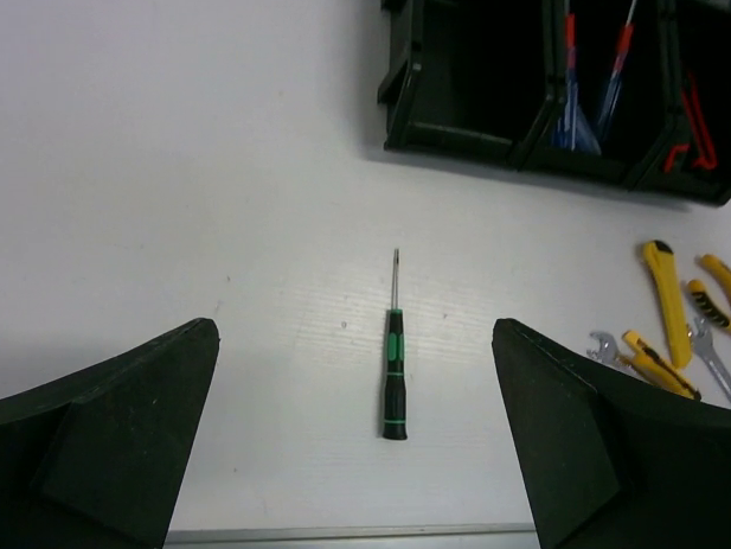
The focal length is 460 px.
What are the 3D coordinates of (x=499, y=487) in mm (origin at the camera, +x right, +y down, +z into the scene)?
(108, 172, 369)

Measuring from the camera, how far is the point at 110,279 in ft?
1.011

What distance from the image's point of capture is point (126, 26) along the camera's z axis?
33.5 centimetres

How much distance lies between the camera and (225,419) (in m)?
0.316

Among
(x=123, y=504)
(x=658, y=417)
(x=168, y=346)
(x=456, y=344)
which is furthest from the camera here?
(x=456, y=344)

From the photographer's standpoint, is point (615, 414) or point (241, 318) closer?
point (615, 414)

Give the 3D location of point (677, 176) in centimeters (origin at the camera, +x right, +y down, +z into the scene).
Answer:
(28.5, -9.0, 41.5)

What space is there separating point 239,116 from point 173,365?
10.88 inches

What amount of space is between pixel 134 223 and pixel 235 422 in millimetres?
153

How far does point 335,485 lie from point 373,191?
224mm

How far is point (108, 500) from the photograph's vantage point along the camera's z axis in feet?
0.292

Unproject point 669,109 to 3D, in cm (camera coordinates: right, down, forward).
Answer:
(25.4, -13.8, 37.9)

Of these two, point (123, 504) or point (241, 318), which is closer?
point (123, 504)

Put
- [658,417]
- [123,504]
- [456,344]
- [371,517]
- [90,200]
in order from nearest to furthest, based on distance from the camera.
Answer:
[658,417] → [123,504] → [90,200] → [371,517] → [456,344]

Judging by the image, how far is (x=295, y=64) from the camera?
0.370 m

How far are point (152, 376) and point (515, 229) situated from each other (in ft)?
1.175

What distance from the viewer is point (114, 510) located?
91 mm

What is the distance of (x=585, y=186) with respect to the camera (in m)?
0.439

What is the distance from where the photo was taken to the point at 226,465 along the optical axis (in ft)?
1.025

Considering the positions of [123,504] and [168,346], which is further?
[168,346]

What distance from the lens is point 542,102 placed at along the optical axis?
1.138ft

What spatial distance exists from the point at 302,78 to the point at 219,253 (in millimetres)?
156

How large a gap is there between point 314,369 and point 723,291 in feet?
1.432
